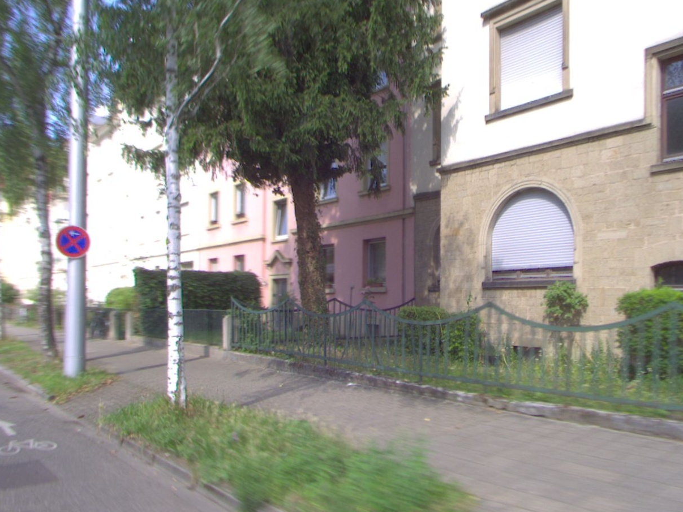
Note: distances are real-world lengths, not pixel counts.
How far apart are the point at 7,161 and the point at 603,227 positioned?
13028mm

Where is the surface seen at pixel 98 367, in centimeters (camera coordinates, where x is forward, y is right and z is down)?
(1239, -511, 229)

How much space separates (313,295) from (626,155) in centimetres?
747

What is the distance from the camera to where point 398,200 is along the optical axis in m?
17.8

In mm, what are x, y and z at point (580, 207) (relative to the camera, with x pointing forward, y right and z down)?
(10415, 4653, -909)

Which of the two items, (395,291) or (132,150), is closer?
(132,150)

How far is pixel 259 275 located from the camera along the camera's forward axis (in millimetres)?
24833

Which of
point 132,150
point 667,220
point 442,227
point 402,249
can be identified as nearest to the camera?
point 667,220

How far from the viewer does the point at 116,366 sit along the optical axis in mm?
12822

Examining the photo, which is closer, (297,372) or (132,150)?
(297,372)

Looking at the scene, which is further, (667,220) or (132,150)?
(132,150)

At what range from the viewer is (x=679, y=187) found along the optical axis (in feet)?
29.3

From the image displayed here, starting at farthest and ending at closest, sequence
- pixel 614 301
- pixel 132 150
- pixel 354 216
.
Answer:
pixel 354 216, pixel 132 150, pixel 614 301

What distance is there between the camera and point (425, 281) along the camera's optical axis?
1654 cm

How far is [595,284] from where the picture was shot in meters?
10.1

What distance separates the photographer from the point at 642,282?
9316mm

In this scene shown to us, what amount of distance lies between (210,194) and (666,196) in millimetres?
23910

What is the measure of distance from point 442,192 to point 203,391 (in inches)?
287

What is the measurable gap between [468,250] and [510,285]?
152cm

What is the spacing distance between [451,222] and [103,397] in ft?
26.5

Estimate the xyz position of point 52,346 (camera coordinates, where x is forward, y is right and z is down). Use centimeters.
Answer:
(1364, -661, 204)

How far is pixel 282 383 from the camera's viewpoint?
31.5 ft

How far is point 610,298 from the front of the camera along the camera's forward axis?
979cm
